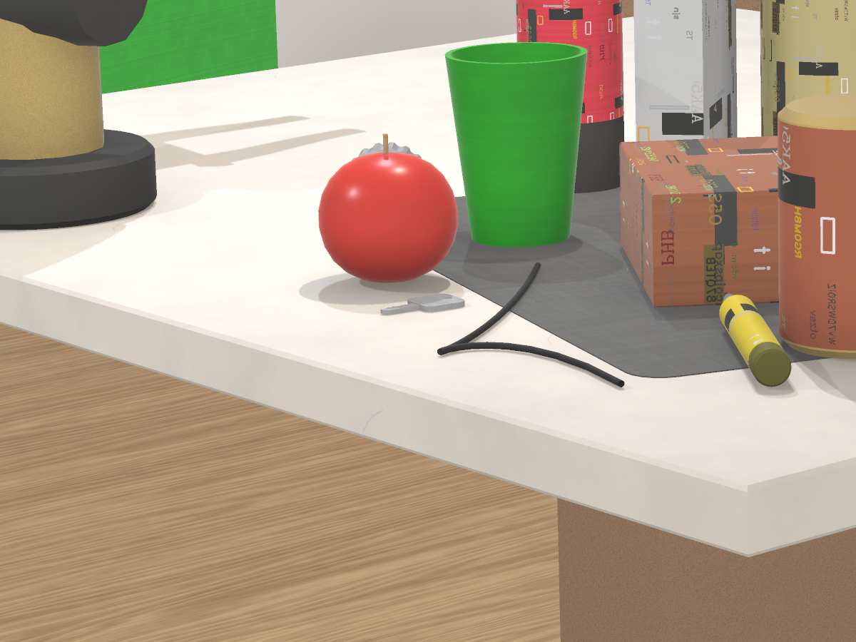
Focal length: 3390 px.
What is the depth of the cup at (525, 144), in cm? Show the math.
Real span ≈ 6.3 cm
Edges: (458, 144), (578, 144)
Apparent span = 578 - 458 = 120 px
Depth = focal length * real span / apparent span = 3390 * 6.3 / 120 = 178.0 cm
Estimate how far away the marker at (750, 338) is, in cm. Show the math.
Real span ≈ 1.7 cm
Edges: (737, 347), (769, 328)
Apparent span = sqrt((769 - 737)^2 + (347 - 328)^2) = 37 px
Depth = focal length * real span / apparent span = 3390 * 1.7 / 37 = 155.8 cm
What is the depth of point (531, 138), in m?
1.764
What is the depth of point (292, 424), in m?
5.133
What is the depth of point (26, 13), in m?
1.861
